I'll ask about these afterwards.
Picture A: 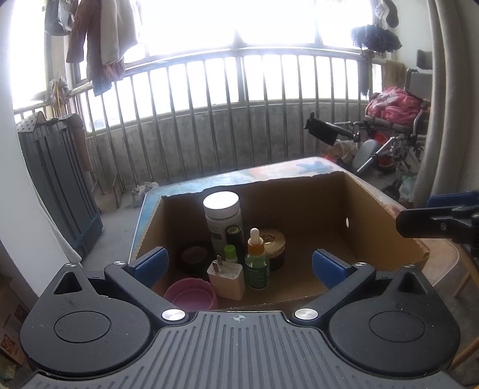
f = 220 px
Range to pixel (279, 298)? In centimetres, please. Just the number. 28.1
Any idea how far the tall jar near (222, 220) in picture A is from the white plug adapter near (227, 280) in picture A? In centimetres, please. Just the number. 8.1
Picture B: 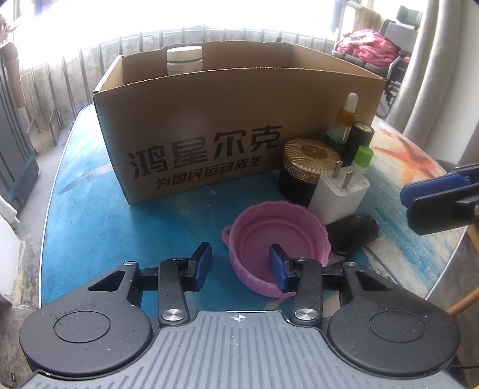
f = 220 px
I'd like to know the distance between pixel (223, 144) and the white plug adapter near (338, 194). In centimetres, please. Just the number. 10.2
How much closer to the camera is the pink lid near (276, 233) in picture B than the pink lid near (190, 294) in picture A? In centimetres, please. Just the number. 10.8
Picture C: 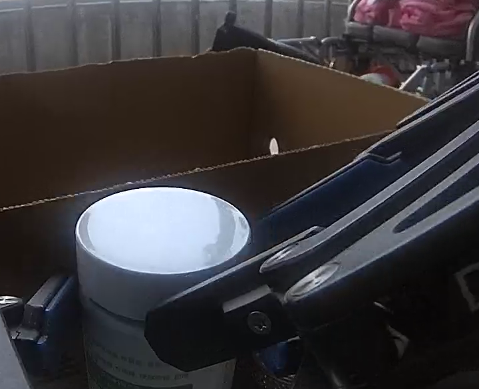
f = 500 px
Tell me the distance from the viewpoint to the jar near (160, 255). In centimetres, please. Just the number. 10.9
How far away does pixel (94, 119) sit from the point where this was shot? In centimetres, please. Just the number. 34.5
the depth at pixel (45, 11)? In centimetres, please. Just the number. 144.4
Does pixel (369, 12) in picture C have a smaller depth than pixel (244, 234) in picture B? no
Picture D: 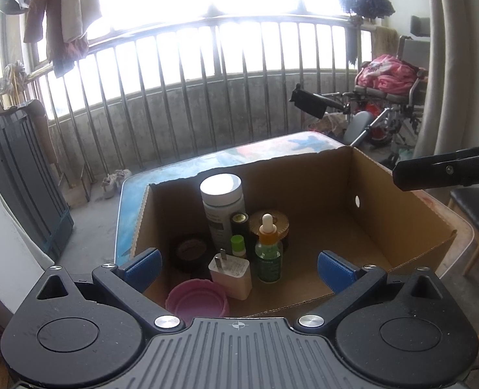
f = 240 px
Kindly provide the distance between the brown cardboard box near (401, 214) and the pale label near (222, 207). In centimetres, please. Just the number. 22.9
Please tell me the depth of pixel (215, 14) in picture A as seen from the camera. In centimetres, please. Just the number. 129.0
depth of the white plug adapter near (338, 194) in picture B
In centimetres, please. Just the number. 15.1
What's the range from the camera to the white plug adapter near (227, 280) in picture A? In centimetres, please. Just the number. 26.5
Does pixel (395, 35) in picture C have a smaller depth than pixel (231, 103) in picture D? yes
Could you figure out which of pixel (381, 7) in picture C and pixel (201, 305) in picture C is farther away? pixel (381, 7) in picture C
